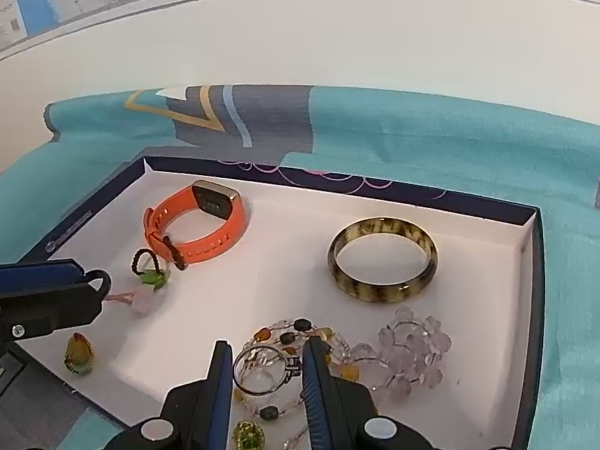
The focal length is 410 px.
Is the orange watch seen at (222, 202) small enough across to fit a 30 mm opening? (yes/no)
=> no
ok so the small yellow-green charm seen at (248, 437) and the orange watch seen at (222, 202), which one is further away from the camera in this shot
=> The orange watch is deeper.
